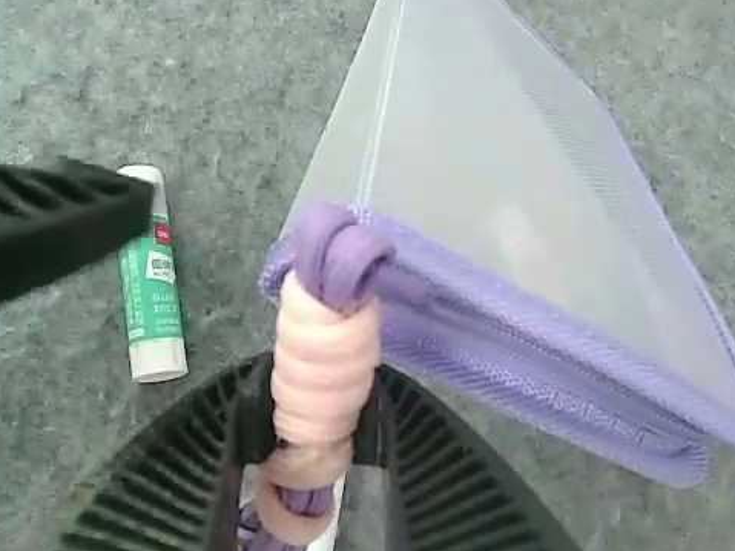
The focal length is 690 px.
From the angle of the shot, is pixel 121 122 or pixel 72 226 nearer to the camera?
pixel 72 226

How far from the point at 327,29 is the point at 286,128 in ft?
0.176

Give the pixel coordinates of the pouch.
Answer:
[517, 188]

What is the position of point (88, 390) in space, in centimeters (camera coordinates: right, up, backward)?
(-10.1, -4.2, -25.2)

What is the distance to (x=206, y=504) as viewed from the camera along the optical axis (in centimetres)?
8.9

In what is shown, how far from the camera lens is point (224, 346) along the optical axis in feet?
0.863

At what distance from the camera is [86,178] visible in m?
0.096

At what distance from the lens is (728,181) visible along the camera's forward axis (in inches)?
12.58

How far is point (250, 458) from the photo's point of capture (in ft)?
0.349

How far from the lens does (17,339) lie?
0.253 meters

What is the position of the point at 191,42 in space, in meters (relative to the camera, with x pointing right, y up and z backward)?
(-0.076, 0.101, -0.298)

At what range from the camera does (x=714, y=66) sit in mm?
337

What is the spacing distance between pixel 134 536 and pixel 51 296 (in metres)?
0.201

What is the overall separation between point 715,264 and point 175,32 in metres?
0.256

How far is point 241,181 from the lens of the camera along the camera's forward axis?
28.3cm

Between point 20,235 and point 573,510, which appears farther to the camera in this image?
point 573,510

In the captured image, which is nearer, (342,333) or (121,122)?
(342,333)

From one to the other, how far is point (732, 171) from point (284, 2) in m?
0.220
